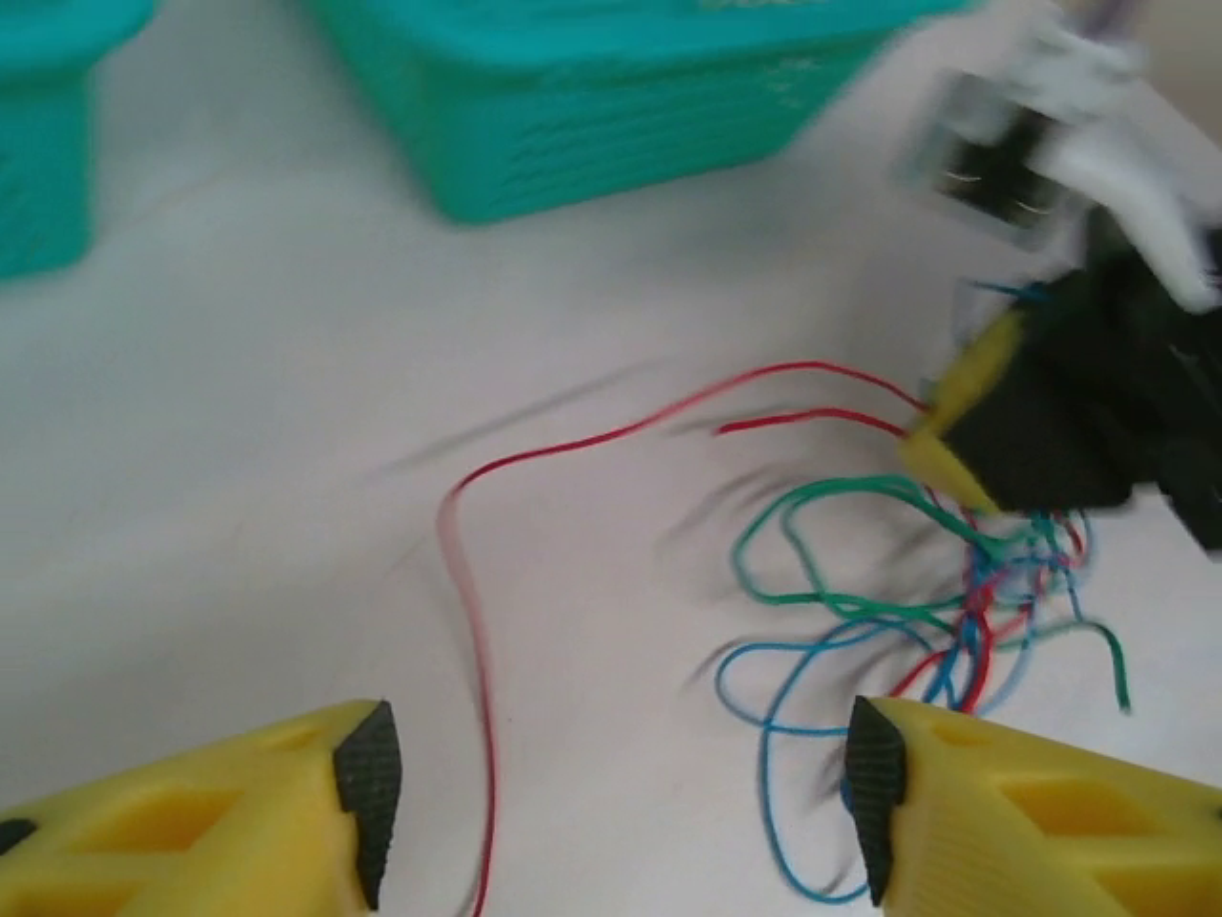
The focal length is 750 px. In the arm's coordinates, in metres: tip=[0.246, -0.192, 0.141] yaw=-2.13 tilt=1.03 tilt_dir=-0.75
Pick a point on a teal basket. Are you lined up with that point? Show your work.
Teal basket: pixel (524, 106)
Spot straight below the gripper: (482, 831)
Error right in the picture ≈ -0.014 m (measured in the arm's xy plane; from this camera angle, the point appears right of the landing spot)
Error up in the picture ≈ 0.196 m
Picture right, in the arm's axes = (cos(yaw), sin(yaw)) = (cos(-2.13), sin(-2.13)) = (-0.531, -0.848)
Picture up, in the arm's axes = (-sin(yaw), cos(yaw)) = (0.848, -0.531)
Move = error right × picture right + error up × picture up = -0.014 × (-0.531, -0.848) + 0.196 × (0.848, -0.531) = (0.174, -0.092) m
Goal = tip + move = (0.246, -0.192) + (0.174, -0.092) = (0.420, -0.284) m
Length of the move = √(0.174² + (-0.092)²) = 0.197 m
Lined up (within 0.02 m)? 0.197 ≥ 0.02, so no
